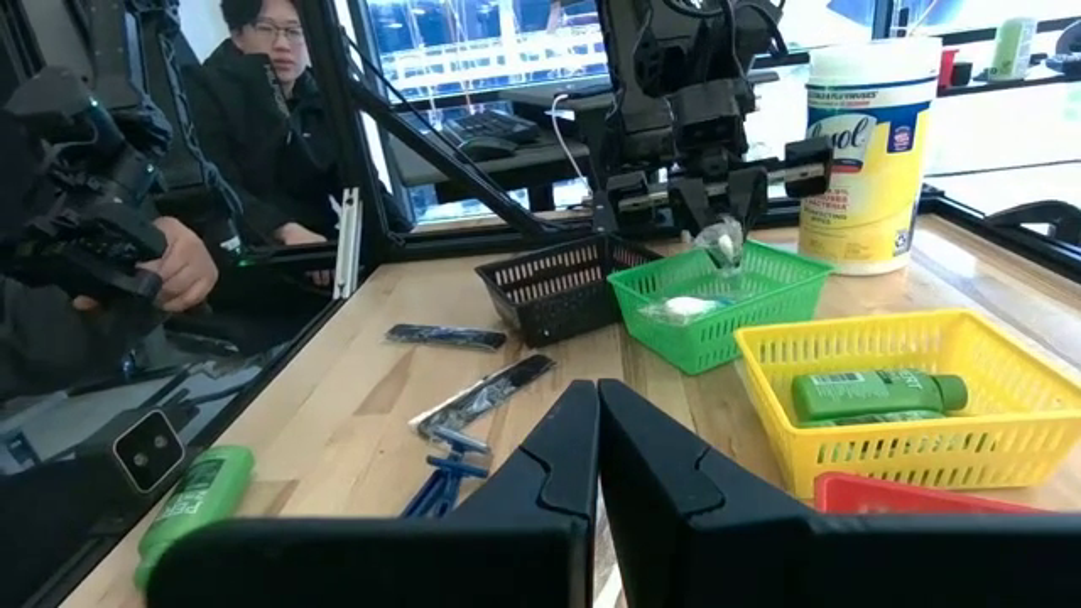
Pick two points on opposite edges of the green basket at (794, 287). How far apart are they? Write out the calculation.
True size ≈ 16.7 cm
Edge pixels: (629, 331), (829, 271)
Size in the image = √((829 - 629)² + (331 - 271)²) = 209 px
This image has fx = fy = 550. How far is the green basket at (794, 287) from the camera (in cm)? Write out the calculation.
Distance from the camera = focal length · true size / size in the image = 550 · 16.7 / 209 = 43.9 cm
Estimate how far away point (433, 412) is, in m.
0.415
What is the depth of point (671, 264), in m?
0.503
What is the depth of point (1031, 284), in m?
0.491
